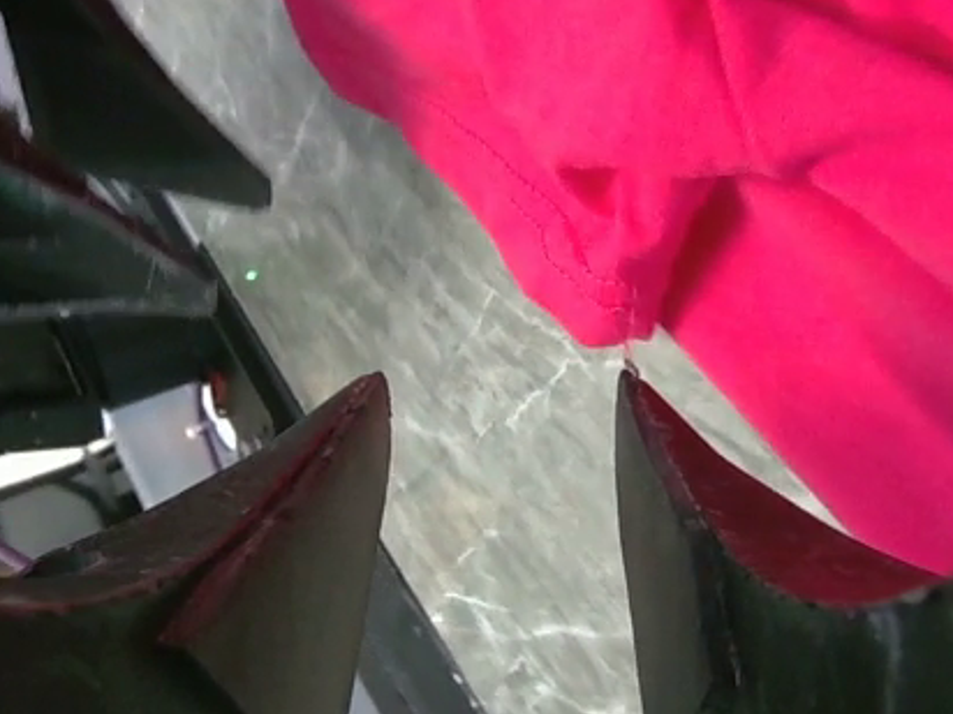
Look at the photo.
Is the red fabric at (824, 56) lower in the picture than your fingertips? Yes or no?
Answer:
No.
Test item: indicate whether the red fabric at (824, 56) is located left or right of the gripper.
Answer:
To center on the red fabric at (824, 56), the arm must translate right.
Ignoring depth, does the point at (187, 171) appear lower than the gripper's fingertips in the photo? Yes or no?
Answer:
No.
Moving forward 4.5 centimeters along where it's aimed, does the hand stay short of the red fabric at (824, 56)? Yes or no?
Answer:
no
